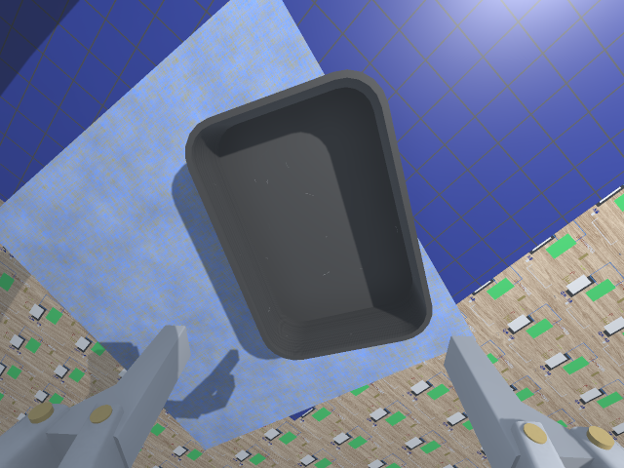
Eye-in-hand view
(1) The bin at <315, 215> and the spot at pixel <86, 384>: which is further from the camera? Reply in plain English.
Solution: The more distant is the spot at pixel <86, 384>.
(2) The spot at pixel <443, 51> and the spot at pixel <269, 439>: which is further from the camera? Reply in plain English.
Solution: The more distant is the spot at pixel <269, 439>.
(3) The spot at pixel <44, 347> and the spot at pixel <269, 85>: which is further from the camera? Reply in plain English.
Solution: The more distant is the spot at pixel <44, 347>.
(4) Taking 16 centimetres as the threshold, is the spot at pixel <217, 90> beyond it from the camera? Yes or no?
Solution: yes
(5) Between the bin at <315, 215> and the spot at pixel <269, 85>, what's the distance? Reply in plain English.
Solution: ~13.1 centimetres
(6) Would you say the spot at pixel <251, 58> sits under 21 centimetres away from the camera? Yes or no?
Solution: no
